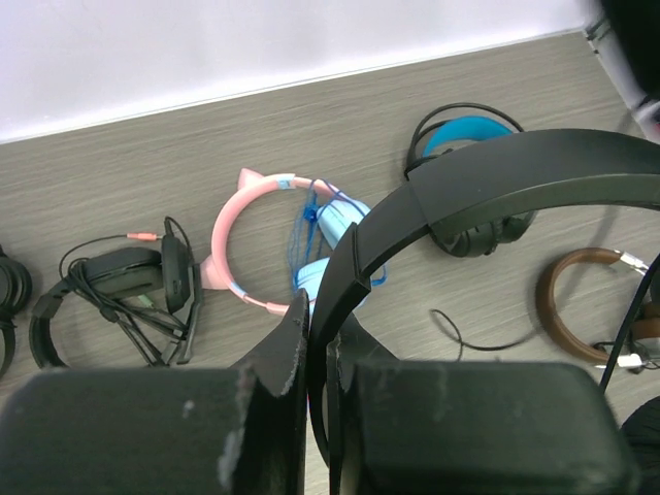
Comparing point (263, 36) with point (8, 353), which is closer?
point (8, 353)

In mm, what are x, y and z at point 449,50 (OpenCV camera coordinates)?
(192, -325, 654)

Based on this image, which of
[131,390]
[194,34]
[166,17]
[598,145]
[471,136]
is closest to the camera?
[131,390]

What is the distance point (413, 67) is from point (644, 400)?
0.56 meters

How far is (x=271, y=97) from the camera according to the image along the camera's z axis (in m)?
0.60

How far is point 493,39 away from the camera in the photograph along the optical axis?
26.28 inches

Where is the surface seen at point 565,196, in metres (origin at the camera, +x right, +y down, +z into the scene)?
(0.041, -0.009, 0.071)

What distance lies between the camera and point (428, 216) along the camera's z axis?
7.8 centimetres

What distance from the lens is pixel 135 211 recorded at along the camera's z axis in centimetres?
52.2

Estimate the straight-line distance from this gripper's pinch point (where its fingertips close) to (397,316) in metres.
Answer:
0.38

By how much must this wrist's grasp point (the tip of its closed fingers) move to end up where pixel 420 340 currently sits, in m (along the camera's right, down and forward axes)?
(0.115, 0.096, 0.356)

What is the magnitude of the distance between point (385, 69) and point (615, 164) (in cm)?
62.2

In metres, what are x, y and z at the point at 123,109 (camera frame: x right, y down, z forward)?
(-0.290, -0.195, 0.559)

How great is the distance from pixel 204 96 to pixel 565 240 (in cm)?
55.6

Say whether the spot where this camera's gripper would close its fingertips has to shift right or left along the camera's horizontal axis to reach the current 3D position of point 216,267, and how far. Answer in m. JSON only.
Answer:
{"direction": "left", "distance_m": 0.134}

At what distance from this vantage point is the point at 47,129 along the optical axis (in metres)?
0.55

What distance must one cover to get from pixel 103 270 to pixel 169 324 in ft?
0.29

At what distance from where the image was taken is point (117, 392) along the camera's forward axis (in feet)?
0.11

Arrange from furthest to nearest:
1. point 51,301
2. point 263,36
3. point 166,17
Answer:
point 263,36 → point 166,17 → point 51,301

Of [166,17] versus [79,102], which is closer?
[166,17]

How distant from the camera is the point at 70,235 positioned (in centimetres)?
50.3

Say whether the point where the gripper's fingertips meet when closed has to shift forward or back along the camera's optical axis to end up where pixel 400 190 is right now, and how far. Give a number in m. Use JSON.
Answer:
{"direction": "back", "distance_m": 0.058}

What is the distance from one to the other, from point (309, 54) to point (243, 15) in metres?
0.12

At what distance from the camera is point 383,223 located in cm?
9.0

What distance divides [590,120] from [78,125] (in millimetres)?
768

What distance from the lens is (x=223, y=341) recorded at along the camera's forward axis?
482 mm

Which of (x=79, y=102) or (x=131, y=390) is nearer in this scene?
(x=131, y=390)
